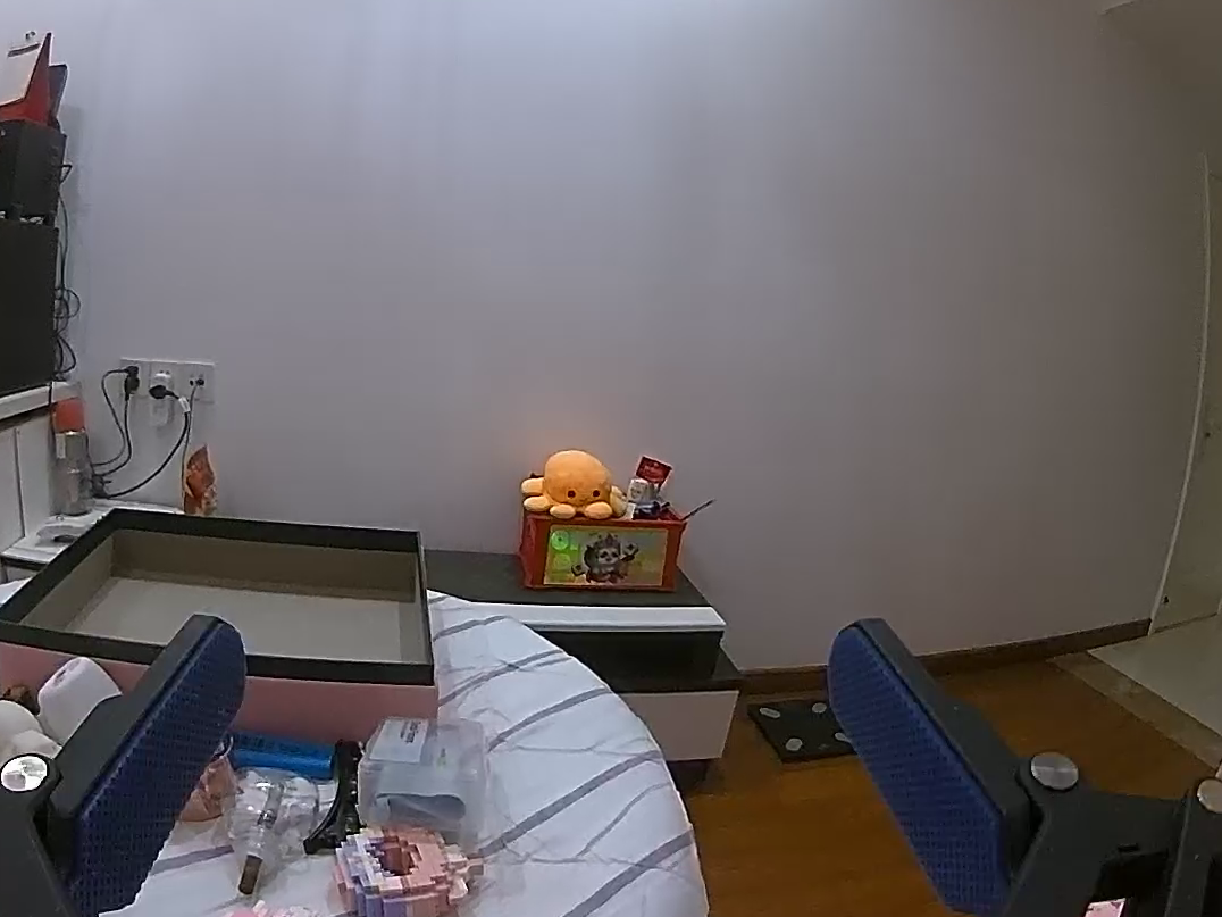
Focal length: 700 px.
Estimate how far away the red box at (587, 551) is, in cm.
147.5
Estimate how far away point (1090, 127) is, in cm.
164.5
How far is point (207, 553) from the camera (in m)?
0.554
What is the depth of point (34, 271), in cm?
122.3
